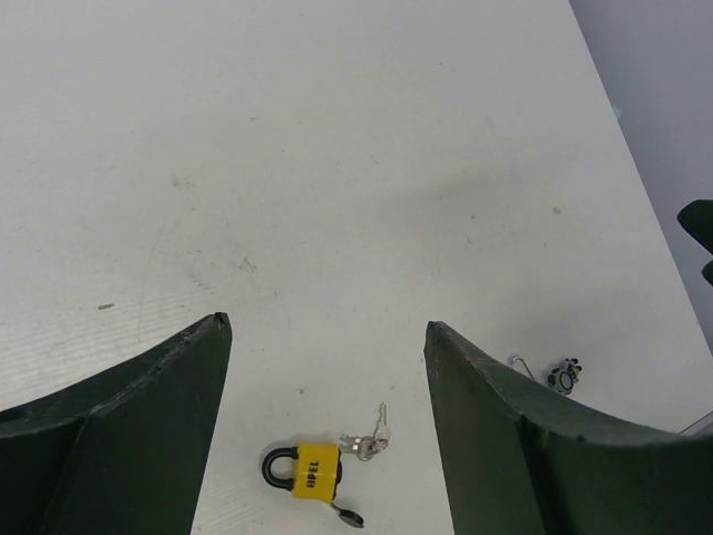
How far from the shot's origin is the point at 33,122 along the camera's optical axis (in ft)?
1.334

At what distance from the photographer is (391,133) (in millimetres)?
550

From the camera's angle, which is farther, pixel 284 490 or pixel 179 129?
pixel 179 129

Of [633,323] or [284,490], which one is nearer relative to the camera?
[284,490]

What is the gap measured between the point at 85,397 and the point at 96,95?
1.431 ft

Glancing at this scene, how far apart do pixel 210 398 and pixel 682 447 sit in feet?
0.374

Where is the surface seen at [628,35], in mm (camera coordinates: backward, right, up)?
(-713, 397, 339)

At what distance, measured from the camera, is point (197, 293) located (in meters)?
0.429

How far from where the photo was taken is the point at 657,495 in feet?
0.145

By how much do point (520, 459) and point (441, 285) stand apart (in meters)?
0.468

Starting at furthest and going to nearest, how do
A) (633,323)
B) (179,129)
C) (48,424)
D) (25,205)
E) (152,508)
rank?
(633,323), (179,129), (25,205), (152,508), (48,424)

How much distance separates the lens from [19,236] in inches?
15.09

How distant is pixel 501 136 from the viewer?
615 mm

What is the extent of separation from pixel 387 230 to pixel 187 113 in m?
0.232

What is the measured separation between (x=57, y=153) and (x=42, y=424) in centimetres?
42.1

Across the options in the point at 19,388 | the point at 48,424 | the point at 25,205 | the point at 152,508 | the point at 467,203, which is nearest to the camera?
the point at 48,424

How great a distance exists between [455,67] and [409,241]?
246 mm

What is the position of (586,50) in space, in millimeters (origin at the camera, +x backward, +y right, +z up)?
(-720, 339, 319)

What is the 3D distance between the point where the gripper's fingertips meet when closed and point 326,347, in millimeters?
322

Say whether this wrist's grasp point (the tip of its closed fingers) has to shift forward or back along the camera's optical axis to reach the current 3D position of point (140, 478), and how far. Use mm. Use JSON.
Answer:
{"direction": "back", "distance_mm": 62}

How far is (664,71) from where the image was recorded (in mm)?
686

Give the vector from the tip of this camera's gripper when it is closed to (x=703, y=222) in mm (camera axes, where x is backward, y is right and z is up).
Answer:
(-91, 180, 41)

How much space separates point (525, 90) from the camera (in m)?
0.650

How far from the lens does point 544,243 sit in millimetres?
602

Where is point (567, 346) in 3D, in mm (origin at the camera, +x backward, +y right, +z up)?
(-581, 252, -94)

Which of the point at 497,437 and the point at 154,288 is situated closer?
the point at 497,437

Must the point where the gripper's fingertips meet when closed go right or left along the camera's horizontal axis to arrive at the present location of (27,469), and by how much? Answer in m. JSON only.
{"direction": "left", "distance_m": 0.029}
